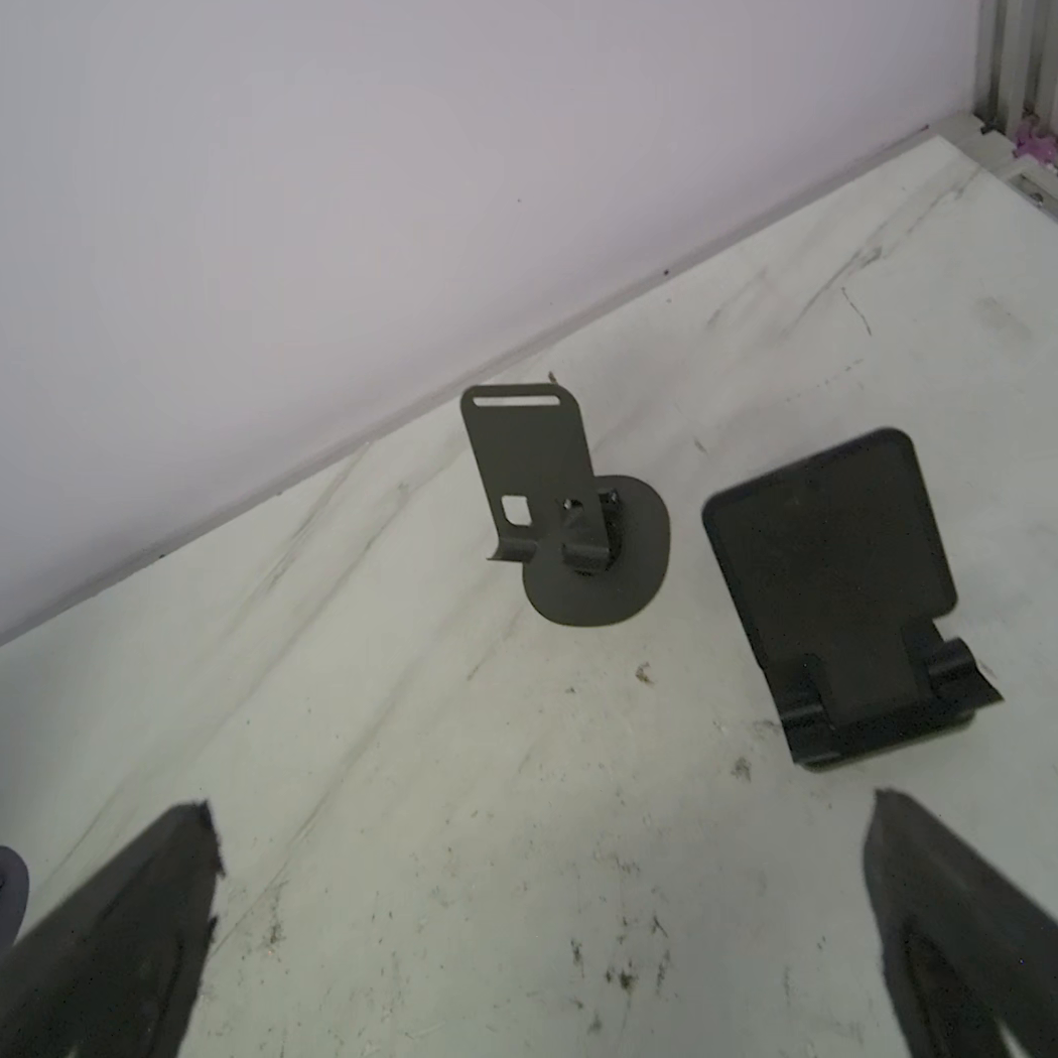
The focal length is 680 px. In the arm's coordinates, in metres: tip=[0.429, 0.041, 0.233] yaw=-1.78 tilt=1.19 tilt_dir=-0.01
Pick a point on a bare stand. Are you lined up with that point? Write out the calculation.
Bare stand: pixel (564, 509)
Spot straight below the gripper: (783, 951)
Error right in the picture ≈ -0.050 m
Error up in the picture ≈ 0.153 m
Picture right, in the arm's axes = (cos(yaw), sin(yaw)) = (cos(-1.78), sin(-1.78)) = (-0.208, -0.978)
Picture up, in the arm's axes = (-sin(yaw), cos(yaw)) = (0.978, -0.208)
Move = error right × picture right + error up × picture up = -0.050 × (-0.208, -0.978) + 0.153 × (0.978, -0.208) = (0.160, 0.017) m
Target = tip + move = (0.429, 0.041) + (0.160, 0.017) = (0.589, 0.058) m
Length of the move = √(0.160² + 0.017²) = 0.161 m
Lined up (within 0.02 m)? 0.161 ≥ 0.02, so no
